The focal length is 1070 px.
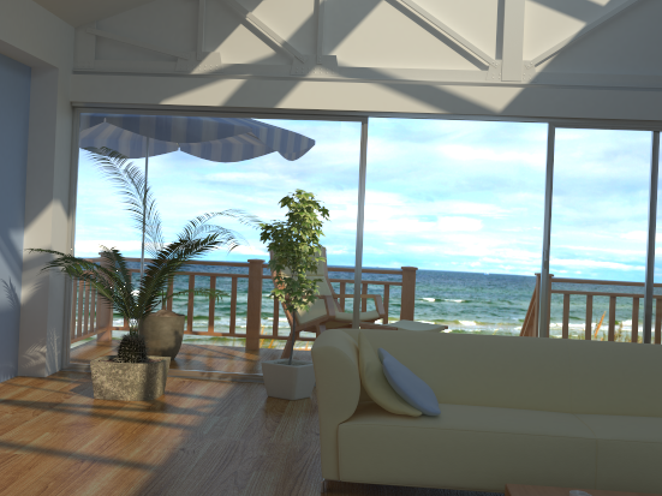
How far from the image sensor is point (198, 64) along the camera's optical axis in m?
7.73

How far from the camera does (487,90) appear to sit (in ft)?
24.9

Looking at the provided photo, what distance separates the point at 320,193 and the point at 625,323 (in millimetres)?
2339

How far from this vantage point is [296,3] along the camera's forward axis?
25.4ft

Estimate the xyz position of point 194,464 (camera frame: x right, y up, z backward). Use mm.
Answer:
(-656, -1033, -5089)

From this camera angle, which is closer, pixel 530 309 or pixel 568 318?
pixel 568 318

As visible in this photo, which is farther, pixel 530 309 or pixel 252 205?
pixel 530 309

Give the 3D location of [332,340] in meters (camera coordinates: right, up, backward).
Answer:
(0.00, -0.42, -4.83)

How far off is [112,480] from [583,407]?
224cm

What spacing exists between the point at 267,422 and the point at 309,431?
33cm

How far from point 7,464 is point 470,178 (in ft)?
33.3

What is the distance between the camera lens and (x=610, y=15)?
24.9 feet

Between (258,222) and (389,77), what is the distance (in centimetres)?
142

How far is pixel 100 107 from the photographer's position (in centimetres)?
783

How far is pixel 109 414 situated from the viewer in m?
6.21

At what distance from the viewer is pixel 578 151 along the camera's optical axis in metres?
7.65

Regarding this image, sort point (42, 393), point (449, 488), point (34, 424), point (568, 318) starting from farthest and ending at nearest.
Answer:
point (568, 318) → point (42, 393) → point (34, 424) → point (449, 488)

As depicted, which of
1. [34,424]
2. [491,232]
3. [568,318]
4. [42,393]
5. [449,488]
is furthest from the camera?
[491,232]

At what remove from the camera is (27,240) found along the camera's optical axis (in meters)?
7.47

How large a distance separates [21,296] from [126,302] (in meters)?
0.99

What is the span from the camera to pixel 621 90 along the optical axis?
7559 mm

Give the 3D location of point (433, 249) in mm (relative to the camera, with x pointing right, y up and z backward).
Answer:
(1350, -13, -14295)

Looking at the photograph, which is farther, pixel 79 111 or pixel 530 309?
pixel 530 309
